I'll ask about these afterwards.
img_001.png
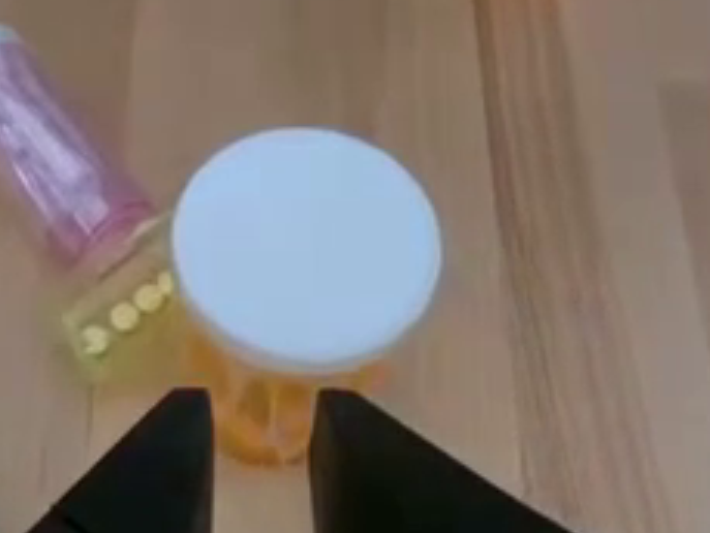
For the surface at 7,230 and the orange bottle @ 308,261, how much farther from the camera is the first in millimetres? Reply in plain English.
In this image, the surface at 7,230 is behind the orange bottle @ 308,261 by roughly 66 millimeters.
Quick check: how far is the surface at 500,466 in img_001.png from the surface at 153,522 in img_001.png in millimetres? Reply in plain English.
A straight line from the surface at 500,466 in img_001.png to the surface at 153,522 in img_001.png would be 163 millimeters long.
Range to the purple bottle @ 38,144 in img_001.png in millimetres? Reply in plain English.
The camera is separated from the purple bottle @ 38,144 in img_001.png by 228 millimeters.
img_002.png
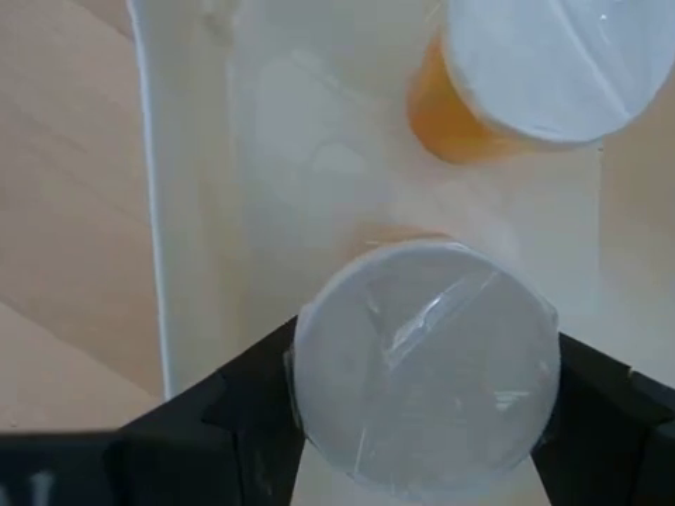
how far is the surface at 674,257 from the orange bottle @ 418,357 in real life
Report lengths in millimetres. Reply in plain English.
Taking depth into account, the orange bottle @ 418,357 and the surface at 674,257 are 138 millimeters apart.
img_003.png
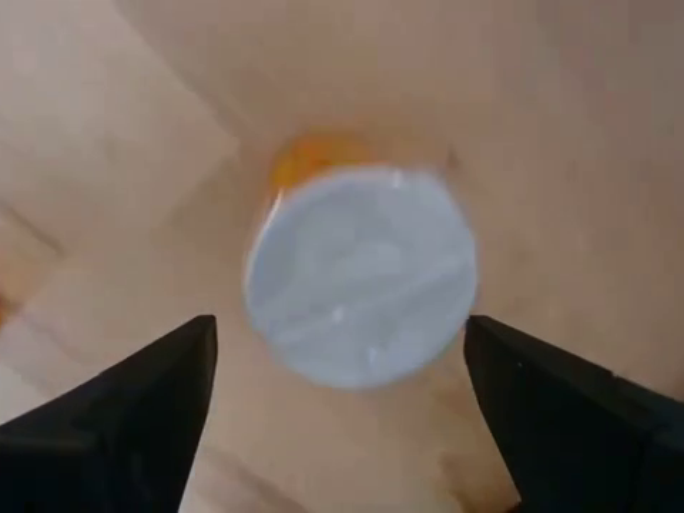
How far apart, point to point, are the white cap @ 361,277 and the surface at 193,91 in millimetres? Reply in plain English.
In the real scene, the white cap @ 361,277 and the surface at 193,91 are separated by 81 millimeters, point to point.
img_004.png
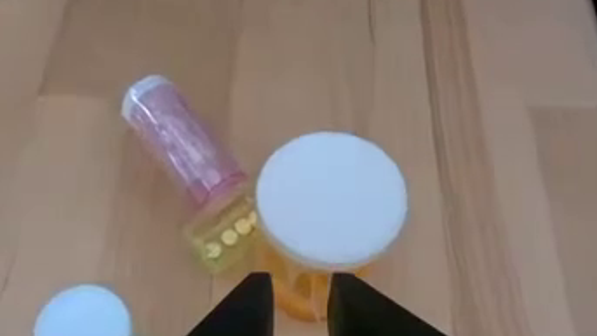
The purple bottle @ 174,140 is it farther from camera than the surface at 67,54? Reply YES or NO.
NO
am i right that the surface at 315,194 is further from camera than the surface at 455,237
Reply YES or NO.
NO
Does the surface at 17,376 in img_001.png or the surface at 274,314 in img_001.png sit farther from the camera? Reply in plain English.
Of the surface at 17,376 in img_001.png and the surface at 274,314 in img_001.png, the one with the larger depth is the surface at 17,376 in img_001.png.
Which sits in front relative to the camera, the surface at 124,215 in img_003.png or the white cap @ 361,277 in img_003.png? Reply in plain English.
Looking at the surface at 124,215 in img_003.png and the white cap @ 361,277 in img_003.png, the camera sits closer to the white cap @ 361,277 in img_003.png.
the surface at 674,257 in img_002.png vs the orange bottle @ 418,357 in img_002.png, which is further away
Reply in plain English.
Of the surface at 674,257 in img_002.png and the orange bottle @ 418,357 in img_002.png, the one farther from the camera is the surface at 674,257 in img_002.png.
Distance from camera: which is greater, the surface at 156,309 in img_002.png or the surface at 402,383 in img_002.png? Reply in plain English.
Seen from the camera, of the surface at 156,309 in img_002.png and the surface at 402,383 in img_002.png the further one is the surface at 156,309 in img_002.png.
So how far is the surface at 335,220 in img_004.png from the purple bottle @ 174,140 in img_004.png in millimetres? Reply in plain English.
The straight-line distance between the surface at 335,220 in img_004.png and the purple bottle @ 174,140 in img_004.png is 96 millimeters.
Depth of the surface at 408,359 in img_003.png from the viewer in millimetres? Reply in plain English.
From the lens, the surface at 408,359 in img_003.png is about 99 millimeters away.
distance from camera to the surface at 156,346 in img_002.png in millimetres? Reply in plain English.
The depth at the surface at 156,346 in img_002.png is 159 millimeters.
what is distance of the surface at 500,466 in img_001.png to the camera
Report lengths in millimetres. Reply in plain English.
The photo places the surface at 500,466 in img_001.png at a depth of 227 millimeters.
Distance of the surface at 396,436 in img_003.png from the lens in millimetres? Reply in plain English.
Relative to the camera, the surface at 396,436 in img_003.png sits at a depth of 200 millimeters.
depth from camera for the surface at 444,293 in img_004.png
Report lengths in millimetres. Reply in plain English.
Along the camera's viewing axis, the surface at 444,293 in img_004.png is 226 millimeters out.
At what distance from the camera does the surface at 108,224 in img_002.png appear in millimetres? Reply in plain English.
Seen from the camera, the surface at 108,224 in img_002.png lies at a depth of 155 millimeters.
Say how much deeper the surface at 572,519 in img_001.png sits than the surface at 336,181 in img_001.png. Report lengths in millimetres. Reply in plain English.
The extra depth of the surface at 572,519 in img_001.png over the surface at 336,181 in img_001.png is 49 millimeters.
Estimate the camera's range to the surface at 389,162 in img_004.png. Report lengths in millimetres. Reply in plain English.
In camera coordinates, the surface at 389,162 in img_004.png has a depth of 177 millimeters.
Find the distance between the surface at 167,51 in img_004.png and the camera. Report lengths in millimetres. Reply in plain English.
The camera is separated from the surface at 167,51 in img_004.png by 286 millimeters.
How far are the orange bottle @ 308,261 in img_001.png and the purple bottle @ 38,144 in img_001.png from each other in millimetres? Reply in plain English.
The direct distance between the orange bottle @ 308,261 in img_001.png and the purple bottle @ 38,144 in img_001.png works out to 94 millimeters.
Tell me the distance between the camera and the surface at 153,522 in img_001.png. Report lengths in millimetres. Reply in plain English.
The surface at 153,522 in img_001.png appears at a camera distance of 73 millimeters.
